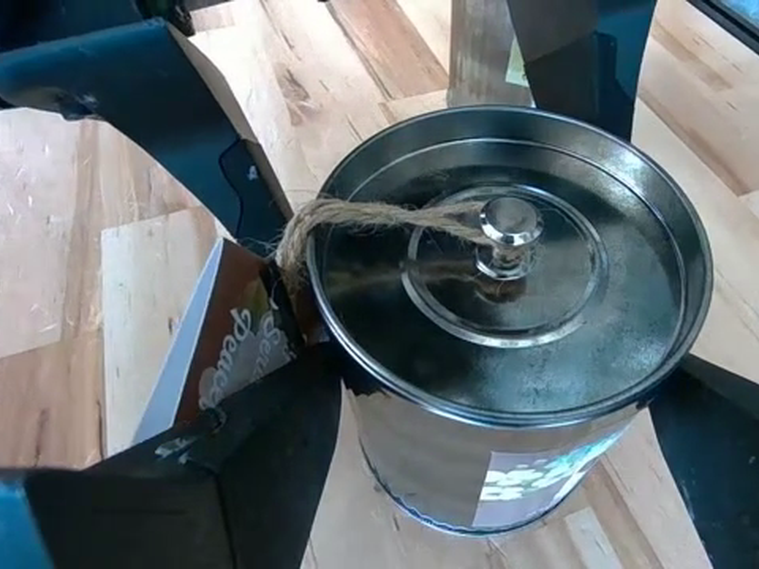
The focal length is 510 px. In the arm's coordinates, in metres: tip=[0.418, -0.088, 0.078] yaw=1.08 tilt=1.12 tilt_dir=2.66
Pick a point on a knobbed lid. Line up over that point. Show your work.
Knobbed lid: pixel (509, 269)
Spot straight below the gripper: (496, 378)
Error right in the picture ~ 0.001 m
Error up in the picture ~ 0.006 m
Picture right, in the arm's axes = (cos(yaw), sin(yaw)) = (cos(1.08), sin(1.08)) = (0.471, 0.882)
Picture up, in the arm's axes = (-sin(yaw), cos(yaw)) = (-0.882, 0.471)
Move = error right * picture right + error up * picture up = 0.001 * (0.471, 0.882) + 0.006 * (-0.882, 0.471) = (-0.005, 0.004) m
New position = tip + move = (0.418, -0.088) + (-0.005, 0.004) = (0.413, -0.084) m
Distance to move = sqrt((-0.005)**2 + 0.004**2) = 0.006 m
Lined up to begin with (within 0.02 m)? 0.006 < 0.02, so yes
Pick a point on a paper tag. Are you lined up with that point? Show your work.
Paper tag: pixel (233, 348)
Spot straight below the gripper: (496, 378)
Error right in the picture ~ -0.048 m
Error up in the picture ~ -0.008 m (as if seen from straight overhead; perspective puts the point's pixel above the landing spot)
Picture right, in the arm's axes = (cos(yaw), sin(yaw)) = (cos(1.08), sin(1.08)) = (0.471, 0.882)
Picture up, in the arm's axes = (-sin(yaw), cos(yaw)) = (-0.882, 0.471)
Move = error right * picture right + error up * picture up = -0.048 * (0.471, 0.882) + (-0.008) * (-0.882, 0.471) = (-0.016, -0.046) m
New position = tip + move = (0.418, -0.088) + (-0.016, -0.046) = (0.402, -0.134) m
Distance to move = sqrt((-0.016)**2 + (-0.046)**2) = 0.049 m
Lined up (within 0.02 m)? 0.049 >= 0.02, so no
